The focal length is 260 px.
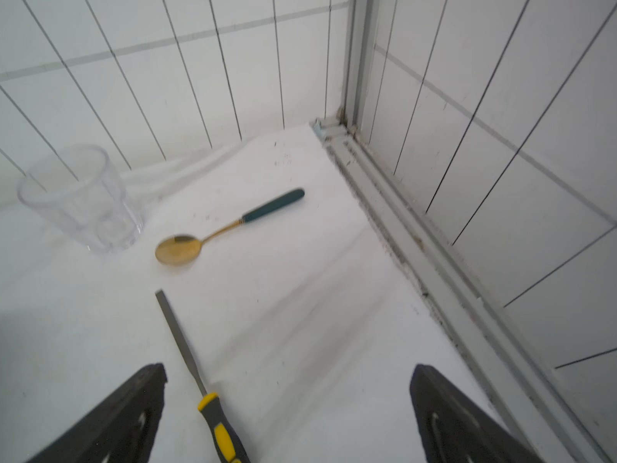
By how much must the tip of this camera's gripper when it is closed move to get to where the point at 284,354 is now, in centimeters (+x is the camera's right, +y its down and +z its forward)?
(-1.5, 4.9, 12.9)

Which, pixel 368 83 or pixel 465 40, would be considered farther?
pixel 368 83

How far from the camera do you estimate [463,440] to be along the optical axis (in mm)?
74

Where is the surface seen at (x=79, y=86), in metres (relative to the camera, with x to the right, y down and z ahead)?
(-0.298, -0.175, 0.313)

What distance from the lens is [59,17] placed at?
267mm

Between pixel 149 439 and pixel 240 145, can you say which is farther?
pixel 240 145

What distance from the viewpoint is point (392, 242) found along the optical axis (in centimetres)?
31.1

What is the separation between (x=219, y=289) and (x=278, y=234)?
0.083m

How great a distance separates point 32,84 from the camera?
0.297 m

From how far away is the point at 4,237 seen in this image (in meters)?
0.288

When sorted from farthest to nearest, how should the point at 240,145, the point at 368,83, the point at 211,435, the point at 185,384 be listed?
the point at 368,83
the point at 240,145
the point at 185,384
the point at 211,435

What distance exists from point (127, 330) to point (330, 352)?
188 millimetres

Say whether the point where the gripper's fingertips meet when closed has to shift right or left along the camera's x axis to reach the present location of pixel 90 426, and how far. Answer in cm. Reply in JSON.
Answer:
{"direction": "left", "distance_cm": 4.7}

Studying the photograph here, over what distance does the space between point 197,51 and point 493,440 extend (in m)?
0.428

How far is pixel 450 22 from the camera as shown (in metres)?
0.276

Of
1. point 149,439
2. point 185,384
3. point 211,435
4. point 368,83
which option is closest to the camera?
point 149,439

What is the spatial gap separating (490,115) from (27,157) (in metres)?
0.587

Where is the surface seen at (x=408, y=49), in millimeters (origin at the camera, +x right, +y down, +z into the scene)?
(124, -212, 335)

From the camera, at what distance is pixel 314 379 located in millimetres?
213

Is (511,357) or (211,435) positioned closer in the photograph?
(211,435)

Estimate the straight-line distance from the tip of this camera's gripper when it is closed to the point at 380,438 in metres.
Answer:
0.141

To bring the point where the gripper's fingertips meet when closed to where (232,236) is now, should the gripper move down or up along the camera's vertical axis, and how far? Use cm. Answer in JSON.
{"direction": "up", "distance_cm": 4.5}

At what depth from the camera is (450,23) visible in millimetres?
276

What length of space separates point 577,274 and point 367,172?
236 mm

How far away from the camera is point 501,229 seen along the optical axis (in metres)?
0.283

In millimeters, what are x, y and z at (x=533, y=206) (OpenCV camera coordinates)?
(201, -21, 250)

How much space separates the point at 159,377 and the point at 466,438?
96 millimetres
